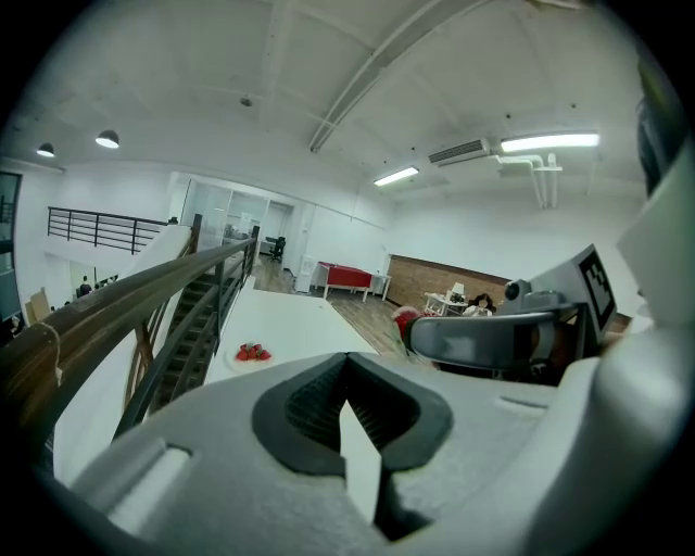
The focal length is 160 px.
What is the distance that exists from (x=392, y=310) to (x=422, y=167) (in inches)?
137.71

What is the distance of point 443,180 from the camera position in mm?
3204

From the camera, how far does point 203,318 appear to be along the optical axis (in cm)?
194.4

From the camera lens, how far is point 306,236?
13.474 ft

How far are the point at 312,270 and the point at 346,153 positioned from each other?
2.950 meters

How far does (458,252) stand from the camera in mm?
3215

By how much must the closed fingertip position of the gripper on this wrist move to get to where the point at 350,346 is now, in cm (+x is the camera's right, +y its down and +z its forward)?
(0.5, 26.1, 57.2)

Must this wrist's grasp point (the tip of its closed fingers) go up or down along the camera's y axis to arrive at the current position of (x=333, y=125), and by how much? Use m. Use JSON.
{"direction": "up", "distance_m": 2.350}

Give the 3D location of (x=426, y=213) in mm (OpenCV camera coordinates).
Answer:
(2112, -1661, 3994)

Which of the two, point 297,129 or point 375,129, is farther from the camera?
point 297,129

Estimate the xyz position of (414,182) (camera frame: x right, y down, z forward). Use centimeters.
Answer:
(172.6, -238.4, 373.3)

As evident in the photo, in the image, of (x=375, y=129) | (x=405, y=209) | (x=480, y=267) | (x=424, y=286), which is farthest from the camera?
(x=405, y=209)

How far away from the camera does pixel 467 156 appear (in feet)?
5.304

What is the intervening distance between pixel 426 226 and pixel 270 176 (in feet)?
13.132

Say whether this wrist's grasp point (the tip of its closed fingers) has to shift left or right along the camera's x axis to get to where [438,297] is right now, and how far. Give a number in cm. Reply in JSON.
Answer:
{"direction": "right", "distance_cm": 170.5}

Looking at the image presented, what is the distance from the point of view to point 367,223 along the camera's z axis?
4609 mm

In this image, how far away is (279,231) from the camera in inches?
282.58

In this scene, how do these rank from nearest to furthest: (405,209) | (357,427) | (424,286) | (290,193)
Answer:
(357,427) < (290,193) < (424,286) < (405,209)

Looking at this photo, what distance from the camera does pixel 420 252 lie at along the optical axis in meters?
4.076

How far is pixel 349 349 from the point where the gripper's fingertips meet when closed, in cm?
61.5

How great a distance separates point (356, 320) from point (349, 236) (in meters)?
2.461

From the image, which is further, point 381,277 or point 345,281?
point 381,277

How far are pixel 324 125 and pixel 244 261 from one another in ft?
9.565

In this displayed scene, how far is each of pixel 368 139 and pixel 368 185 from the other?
5.338ft

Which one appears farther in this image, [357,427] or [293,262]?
[293,262]

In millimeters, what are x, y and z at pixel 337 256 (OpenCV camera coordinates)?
(-277, -507, 4458)

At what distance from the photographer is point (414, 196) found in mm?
4299
